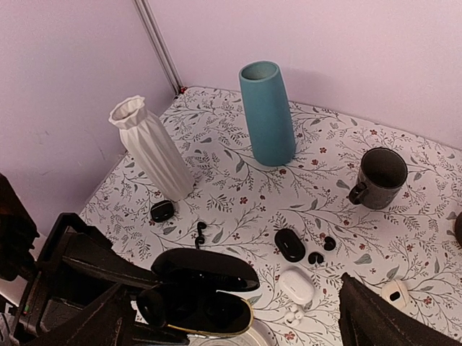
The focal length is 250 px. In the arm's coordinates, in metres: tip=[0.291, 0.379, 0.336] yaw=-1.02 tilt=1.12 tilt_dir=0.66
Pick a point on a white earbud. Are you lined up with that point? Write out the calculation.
White earbud: at (292, 316)
Where the gripper would land if it went straight down: (245, 303)
Gap right in the image ≈ 0.022 m
Gap up in the image ≈ 0.010 m, after correcting for the viewing angle (in raw pixels, the point is below the landing spot)
Image right, in the arm's axes = (cos(yaw), sin(yaw)) = (cos(-1.02), sin(-1.02)) = (0.523, -0.852)
Image up, in the arm's axes = (-sin(yaw), cos(yaw)) = (0.852, 0.523)
Move = gap right · image right + gap up · image up = 0.022 · (0.523, -0.852) + 0.010 · (0.852, 0.523) = (0.020, -0.014) m
Goal = tip + move = (0.291, 0.379) + (0.020, -0.014) = (0.311, 0.365) m
Length of the move = √(0.020² + (-0.014)²) = 0.024 m
Lined up (within 0.02 m)? 0.024 ≥ 0.02, so no
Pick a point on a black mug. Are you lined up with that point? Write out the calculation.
Black mug: at (381, 176)
Where the gripper would land if it went straight down: (245, 303)
Gap right in the image ≈ 0.233 m
Gap up in the image ≈ 0.232 m
Image right, in the arm's axes = (cos(yaw), sin(yaw)) = (cos(-1.02), sin(-1.02)) = (0.523, -0.852)
Image up, in the arm's axes = (-sin(yaw), cos(yaw)) = (0.852, 0.523)
Move = gap right · image right + gap up · image up = 0.233 · (0.523, -0.852) + 0.232 · (0.852, 0.523) = (0.320, -0.077) m
Goal = tip + move = (0.291, 0.379) + (0.320, -0.077) = (0.611, 0.302) m
Length of the move = √(0.320² + (-0.077)²) = 0.329 m
Lined up (within 0.02 m)? 0.329 ≥ 0.02, so no
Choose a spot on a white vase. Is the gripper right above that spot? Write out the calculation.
White vase: at (152, 148)
Where the gripper would land if it went straight down: (245, 303)
Gap right in the image ≈ -0.175 m
Gap up in the image ≈ 0.271 m
Image right, in the arm's axes = (cos(yaw), sin(yaw)) = (cos(-1.02), sin(-1.02)) = (0.523, -0.852)
Image up, in the arm's axes = (-sin(yaw), cos(yaw)) = (0.852, 0.523)
Move = gap right · image right + gap up · image up = -0.175 · (0.523, -0.852) + 0.271 · (0.852, 0.523) = (0.139, 0.291) m
Goal = tip + move = (0.291, 0.379) + (0.139, 0.291) = (0.430, 0.670) m
Length of the move = √(0.139² + 0.291²) = 0.322 m
Lined up (within 0.02 m)? 0.322 ≥ 0.02, so no
